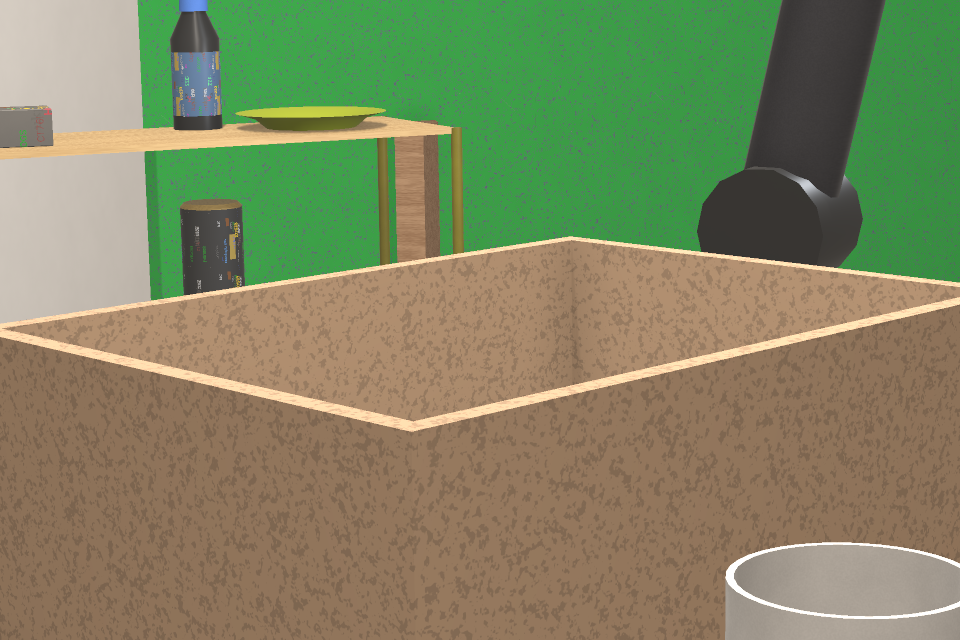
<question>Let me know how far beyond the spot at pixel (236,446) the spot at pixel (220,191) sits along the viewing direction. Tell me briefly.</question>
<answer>The spot at pixel (220,191) sits 2794 mm further back.</answer>
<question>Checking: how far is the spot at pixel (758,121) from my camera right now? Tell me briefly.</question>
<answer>That's 1314 mm.</answer>
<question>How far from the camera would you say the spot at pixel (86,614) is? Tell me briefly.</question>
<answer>I'd estimate 870 mm.</answer>
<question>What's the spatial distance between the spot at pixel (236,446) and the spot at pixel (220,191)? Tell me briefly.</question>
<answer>Around 2831 mm, point to point.</answer>
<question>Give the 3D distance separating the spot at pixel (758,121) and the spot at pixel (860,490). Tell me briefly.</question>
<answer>The distance is about 465 mm.</answer>
